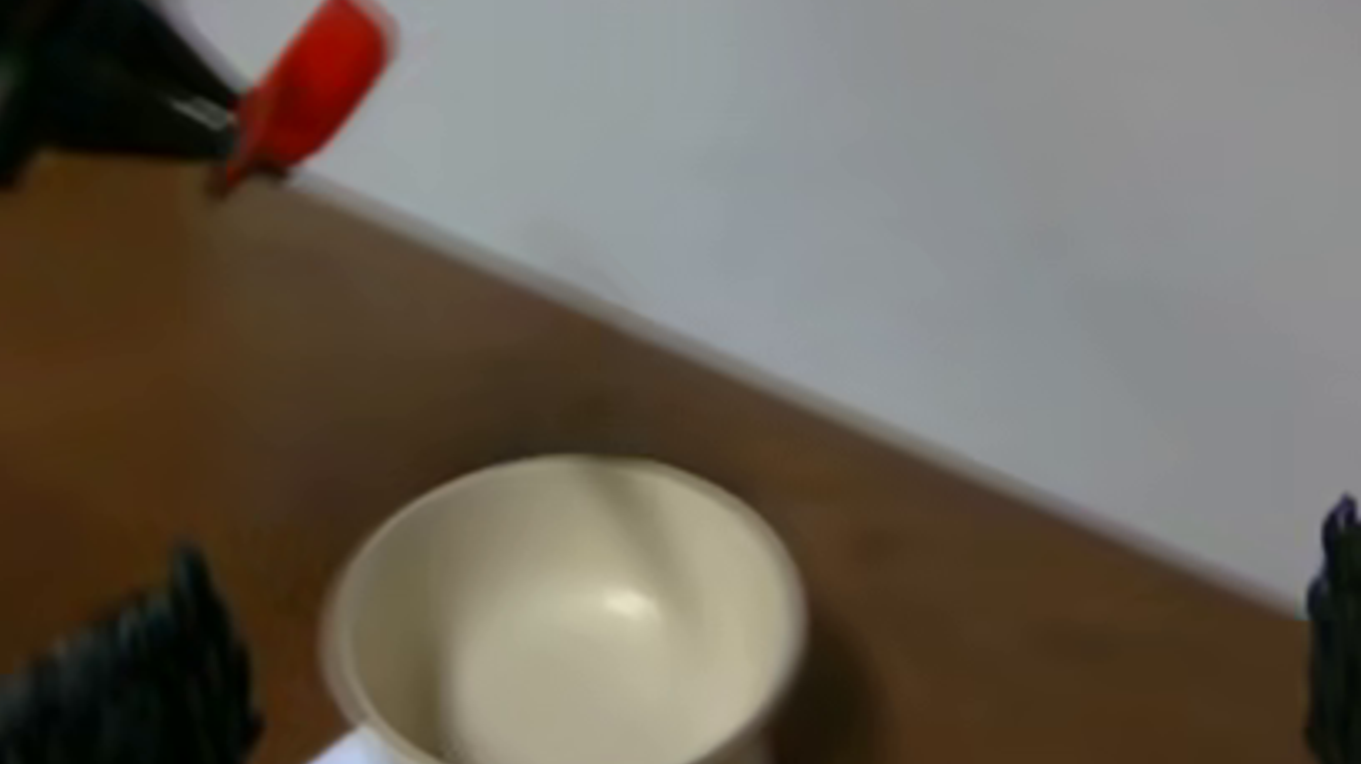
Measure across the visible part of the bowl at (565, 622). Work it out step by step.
Real size ≈ 16.2 cm
Edges: (325, 658), (798, 658)
Size in the image = 798 − 325 = 473 px
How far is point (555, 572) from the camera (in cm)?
46.8
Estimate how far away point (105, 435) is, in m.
0.625
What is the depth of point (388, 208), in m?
0.921
